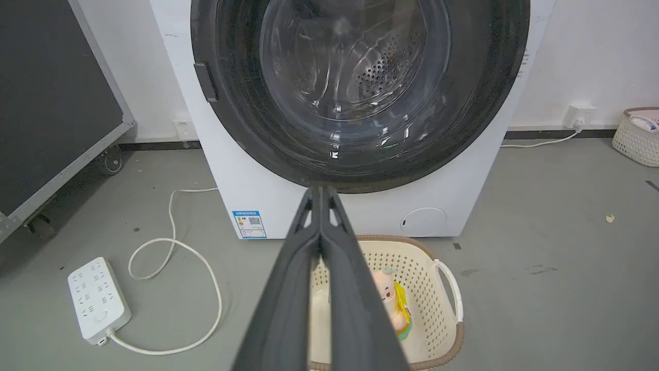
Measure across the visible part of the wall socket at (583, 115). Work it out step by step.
True size ≈ 11.8 cm
Opposite edges: (565, 115), (594, 115)
Size in pixels = 594 − 565 = 29 px
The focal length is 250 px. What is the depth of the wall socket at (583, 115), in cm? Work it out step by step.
Distance from the camera = focal length × true size ÷ size in pixels = 250 × 11.8 ÷ 29 = 101.7 cm
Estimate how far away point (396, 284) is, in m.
0.476
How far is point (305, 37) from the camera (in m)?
0.415
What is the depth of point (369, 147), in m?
0.485
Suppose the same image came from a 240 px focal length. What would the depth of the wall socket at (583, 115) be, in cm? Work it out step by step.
Distance from the camera = focal length × true size ÷ size in pixels = 240 × 11.8 ÷ 29 = 97.7 cm
